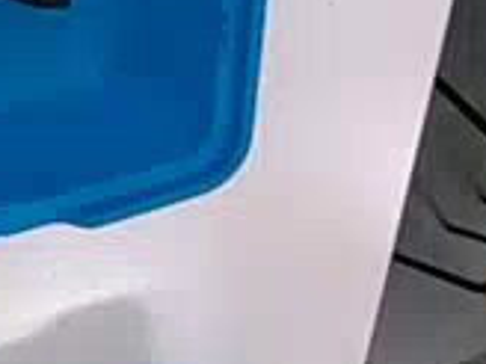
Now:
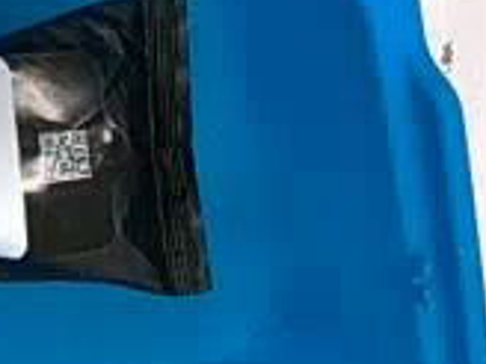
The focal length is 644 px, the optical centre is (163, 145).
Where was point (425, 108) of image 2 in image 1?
out of view
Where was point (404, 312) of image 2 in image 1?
[210, 54]
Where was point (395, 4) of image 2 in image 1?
out of view
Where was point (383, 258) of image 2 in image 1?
[204, 18]
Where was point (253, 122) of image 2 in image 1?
out of view
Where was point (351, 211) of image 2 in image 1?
out of view
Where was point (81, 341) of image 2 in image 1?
out of view
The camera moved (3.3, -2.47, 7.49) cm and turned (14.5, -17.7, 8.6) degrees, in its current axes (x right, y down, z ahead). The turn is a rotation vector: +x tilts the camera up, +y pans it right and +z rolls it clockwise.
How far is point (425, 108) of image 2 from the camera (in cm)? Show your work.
Match in image 1: out of view, so can't triangulate
Depth by eye: about 14.3 cm
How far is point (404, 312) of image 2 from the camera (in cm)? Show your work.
Match in image 1: (210, 54)
Lens distortion: small
Without the rotation = (210, 54) rotated by (-14.5, 17.7, -8.6) degrees = (418, 196)
Disparity in y = 196 - 312 = -116 px
Pixels from centre = 196 - 145 = 51 px
Depth = (focal length * move down - pixels from centre * move ahead) / disparity = (644 * (-2.47) - 51 * 7.49) / (-116) = (-1590.68 - 381.99) / (-116) = -1972.67 / (-116) = 17.0 cm
